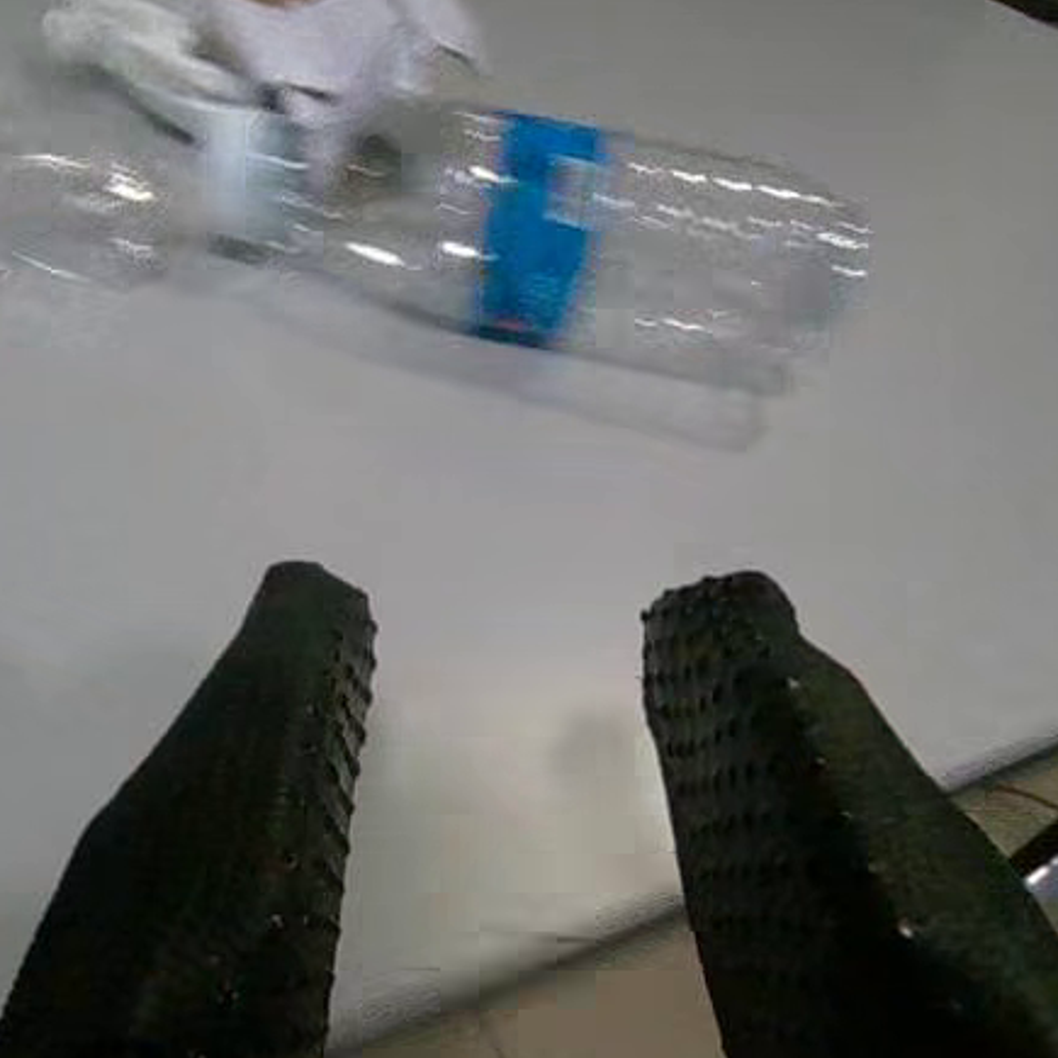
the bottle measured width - 5 cm
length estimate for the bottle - 12 cm
